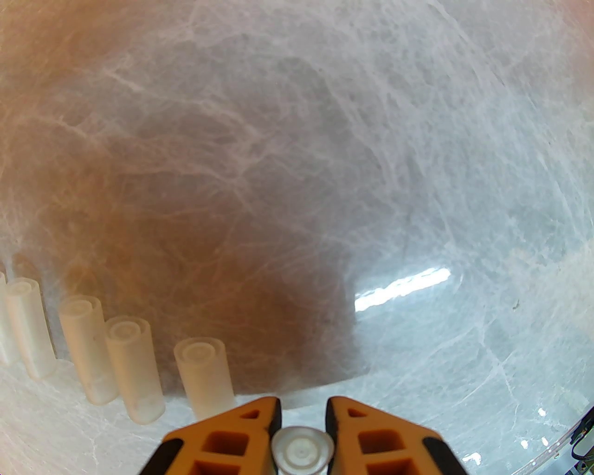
Tell me: the surface at (x=336, y=388) or the surface at (x=146, y=250), which is nearer the camera?
the surface at (x=146, y=250)
Give the depth of the surface at (x=445, y=227) relative to the camera. Measure in inches. A rough figure will do.
about 3 inches
What's the length of the vector from the surface at (x=127, y=340) to the surface at (x=338, y=16) (inches)? A rough figure will do.
about 4 inches
distance camera the surface at (x=440, y=120)
Measure in inches. A rough figure will do.
about 3 inches
What is the depth value of the surface at (x=127, y=340) (inches)? A rough figure will do.
about 3 inches
